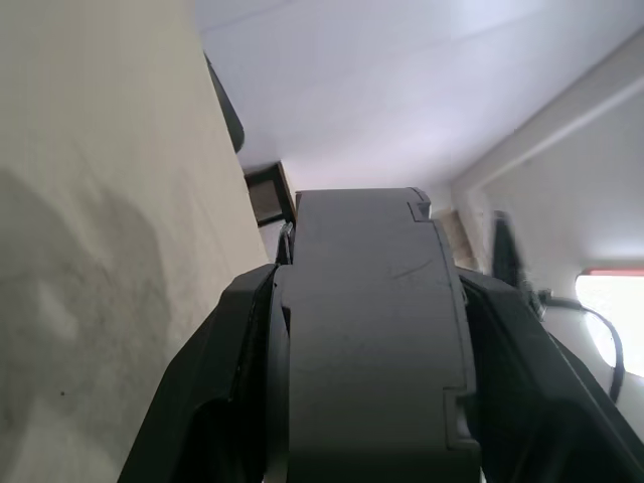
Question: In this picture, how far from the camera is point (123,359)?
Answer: 15.8 cm from the camera.

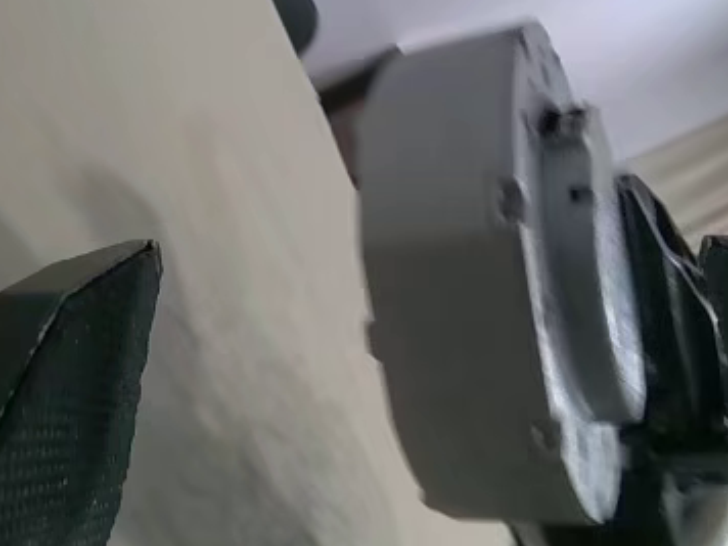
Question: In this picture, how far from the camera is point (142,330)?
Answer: 10.3 cm from the camera.

